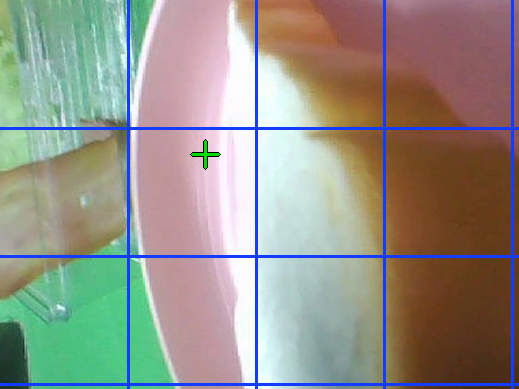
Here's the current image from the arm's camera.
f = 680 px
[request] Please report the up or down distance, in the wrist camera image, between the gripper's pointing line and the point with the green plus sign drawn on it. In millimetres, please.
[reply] About 2mm up.
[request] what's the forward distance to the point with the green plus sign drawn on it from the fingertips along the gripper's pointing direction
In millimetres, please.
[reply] I'd say 110mm.
